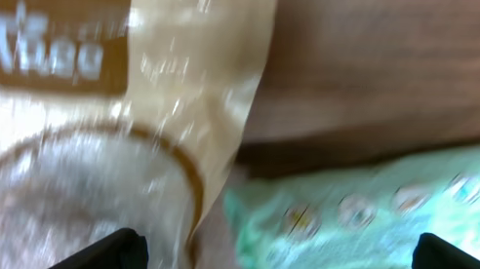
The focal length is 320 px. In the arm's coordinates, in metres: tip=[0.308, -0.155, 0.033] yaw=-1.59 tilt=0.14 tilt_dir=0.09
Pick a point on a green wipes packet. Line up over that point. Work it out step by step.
Green wipes packet: at (330, 225)
Spot straight below the gripper: (274, 208)
Offset right in the picture ≈ 0.020 m
Offset up in the picture ≈ -0.008 m
Picture right, in the arm's axes = (cos(yaw), sin(yaw)) = (cos(-1.59), sin(-1.59)) = (-0.019, -1.000)
Picture up, in the arm's axes = (-sin(yaw), cos(yaw)) = (1.000, -0.019)
Move = offset right × picture right + offset up × picture up = 0.020 × (-0.019, -1.000) + (-0.008) × (1.000, -0.019) = (-0.008, -0.020) m
Goal = tip + move = (0.308, -0.155) + (-0.008, -0.020) = (0.300, -0.175) m
Length of the move = √((-0.008)² + (-0.020)²) = 0.022 m
Already lined up (within 0.02 m)? 0.022 ≥ 0.02, so no
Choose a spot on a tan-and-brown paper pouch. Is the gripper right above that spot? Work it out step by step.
Tan-and-brown paper pouch: at (115, 45)
Spot straight below the gripper: (274, 208)
Offset right in the picture ≈ -0.050 m
Offset up in the picture ≈ 0.057 m
Picture right, in the arm's axes = (cos(yaw), sin(yaw)) = (cos(-1.59), sin(-1.59)) = (-0.019, -1.000)
Picture up, in the arm's axes = (-sin(yaw), cos(yaw)) = (1.000, -0.019)
Move = offset right × picture right + offset up × picture up = -0.050 × (-0.019, -1.000) + 0.057 × (1.000, -0.019) = (0.058, 0.049) m
Goal = tip + move = (0.308, -0.155) + (0.058, 0.049) = (0.366, -0.106) m
Length of the move = √(0.058² + 0.049²) = 0.076 m
Lined up (within 0.02 m)? 0.076 ≥ 0.02, so no
